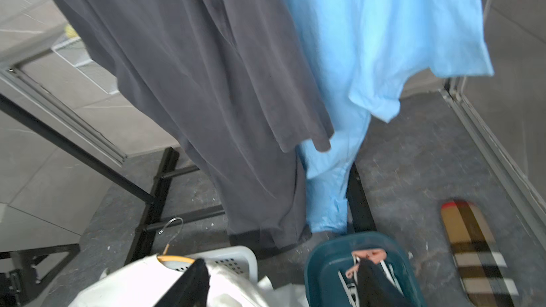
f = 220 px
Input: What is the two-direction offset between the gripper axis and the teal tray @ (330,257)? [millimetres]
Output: right: 80 mm, then down: 286 mm
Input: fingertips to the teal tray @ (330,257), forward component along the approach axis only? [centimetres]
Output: 22.5 cm
